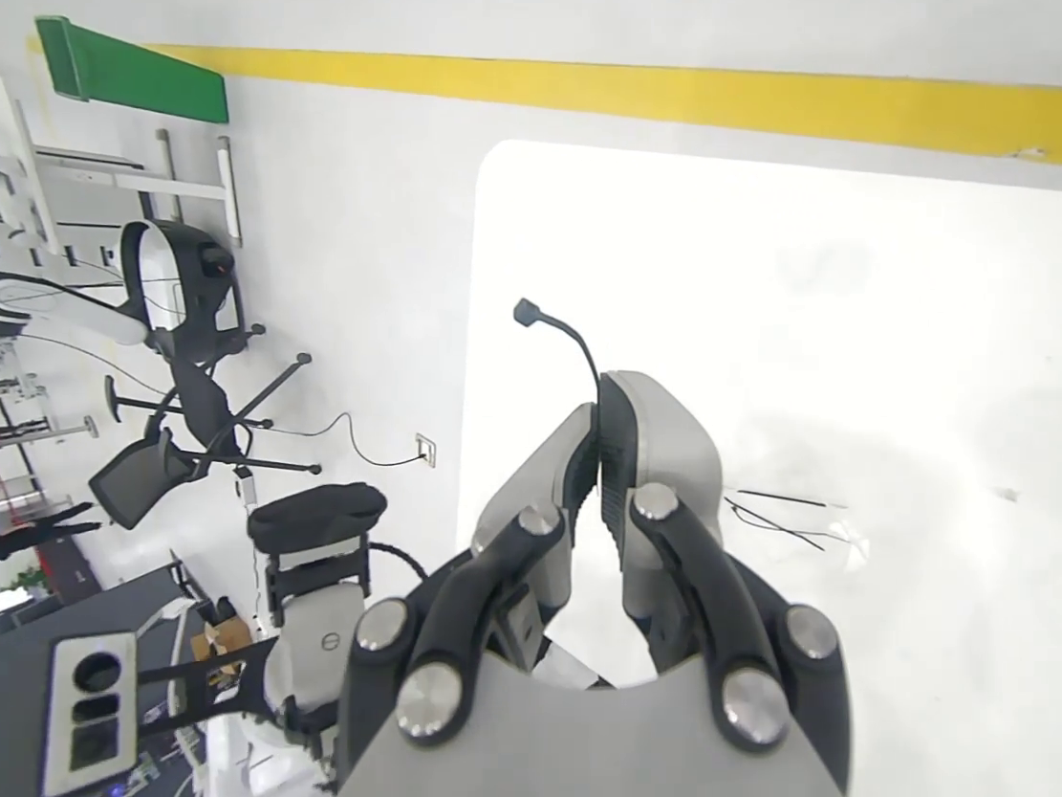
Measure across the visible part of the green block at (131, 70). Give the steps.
Physical span ≈ 23.2 cm
Edges: (119, 103), (140, 47)
Span in pixels = sqrt((140 - 119)^2 + (103 - 47)^2) = 60 px
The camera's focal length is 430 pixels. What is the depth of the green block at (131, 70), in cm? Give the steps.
Depth = focal length * physical span / span in pixels = 430 * 23.2 / 60 = 166.3 cm
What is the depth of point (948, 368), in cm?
28.6
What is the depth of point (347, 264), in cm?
173.3
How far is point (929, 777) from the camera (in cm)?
35.8
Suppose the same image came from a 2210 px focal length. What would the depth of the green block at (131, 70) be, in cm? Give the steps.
Depth = focal length * physical span / span in pixels = 2210 * 23.2 / 60 = 854.5 cm
